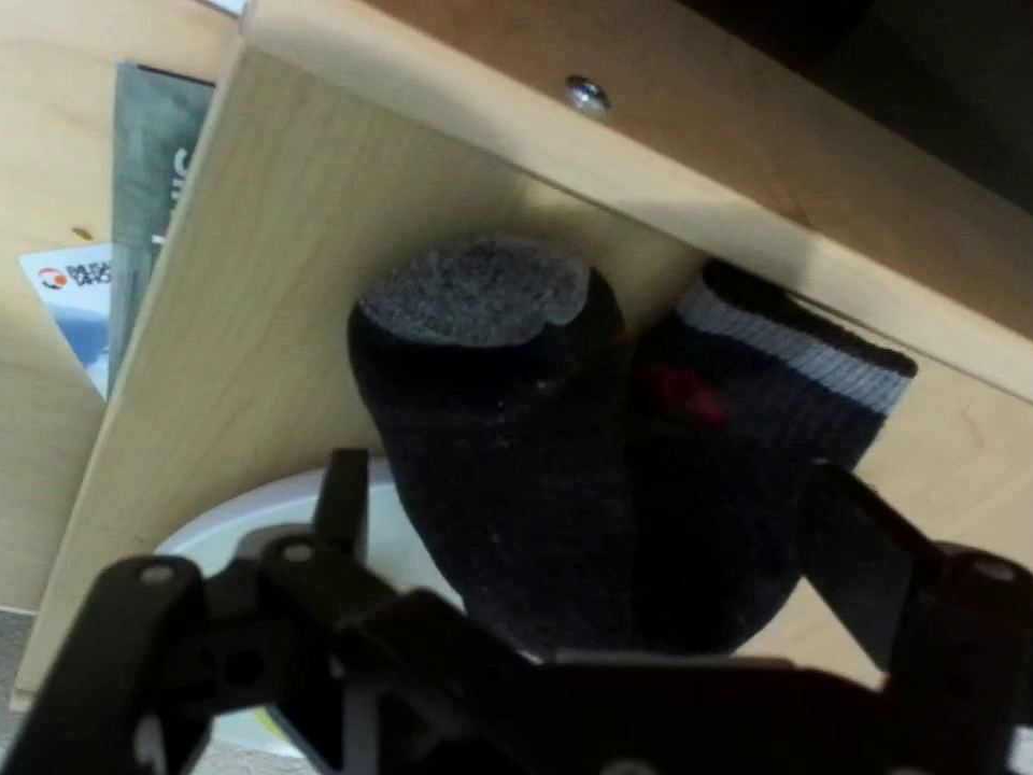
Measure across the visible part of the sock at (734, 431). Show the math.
Real span ≈ 10.3 cm
Endpoints: (633, 611), (804, 309)
Apparent span = √((804 − 633)² + (611 − 309)²) = 347 px
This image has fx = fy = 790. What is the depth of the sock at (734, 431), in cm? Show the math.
Distance from the camera = focal length × real span / apparent span = 790 × 10.3 / 347 = 23.4 cm
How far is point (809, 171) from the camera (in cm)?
27.1
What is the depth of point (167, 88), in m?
0.21
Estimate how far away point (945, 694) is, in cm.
8.4
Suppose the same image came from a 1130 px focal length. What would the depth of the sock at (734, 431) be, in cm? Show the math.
Distance from the camera = focal length × real span / apparent span = 1130 × 10.3 / 347 = 33.5 cm
